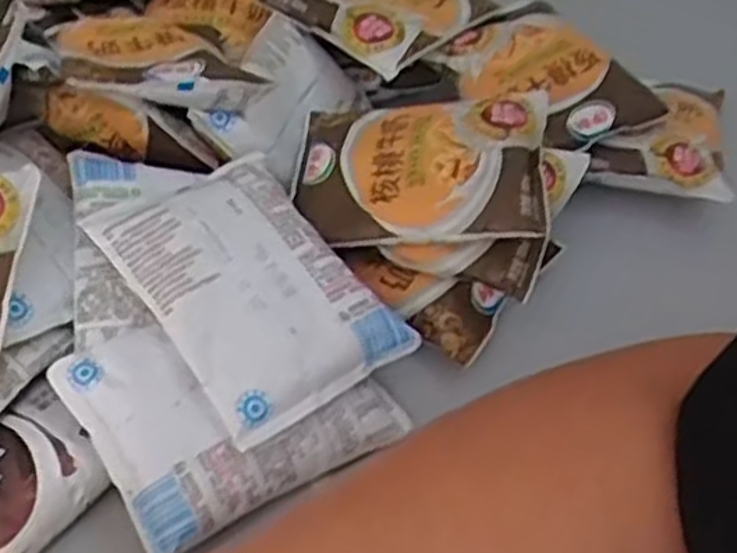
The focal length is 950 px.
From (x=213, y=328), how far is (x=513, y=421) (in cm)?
13.8

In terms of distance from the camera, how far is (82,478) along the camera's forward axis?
391 millimetres

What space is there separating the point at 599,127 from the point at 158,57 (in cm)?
23.7

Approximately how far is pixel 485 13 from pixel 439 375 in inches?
9.29

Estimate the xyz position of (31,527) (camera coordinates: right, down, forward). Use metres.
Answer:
(-0.135, 0.100, 0.378)

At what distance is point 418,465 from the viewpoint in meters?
0.320

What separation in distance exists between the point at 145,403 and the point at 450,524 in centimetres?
14.8

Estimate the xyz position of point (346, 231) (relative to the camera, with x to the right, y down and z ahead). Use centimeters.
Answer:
(-1.1, -2.2, 45.8)

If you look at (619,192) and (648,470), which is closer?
(648,470)

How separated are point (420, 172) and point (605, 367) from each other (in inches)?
6.05

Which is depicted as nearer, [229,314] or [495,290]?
[229,314]

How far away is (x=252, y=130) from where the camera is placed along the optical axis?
0.487 metres

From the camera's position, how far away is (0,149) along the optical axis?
465 mm

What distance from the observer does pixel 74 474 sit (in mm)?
390

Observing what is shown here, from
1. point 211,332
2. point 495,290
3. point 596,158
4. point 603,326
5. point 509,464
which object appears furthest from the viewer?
point 603,326

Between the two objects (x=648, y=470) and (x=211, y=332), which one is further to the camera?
(x=211, y=332)

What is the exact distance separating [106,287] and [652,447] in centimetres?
24.1

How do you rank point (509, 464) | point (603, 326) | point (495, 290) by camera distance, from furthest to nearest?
point (603, 326)
point (495, 290)
point (509, 464)

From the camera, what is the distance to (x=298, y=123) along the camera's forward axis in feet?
1.699

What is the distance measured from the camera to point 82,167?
0.446 metres

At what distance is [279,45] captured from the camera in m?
0.527

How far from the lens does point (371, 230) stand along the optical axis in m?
0.453

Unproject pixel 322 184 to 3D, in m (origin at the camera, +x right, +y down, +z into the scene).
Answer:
(-0.023, -0.046, 0.474)
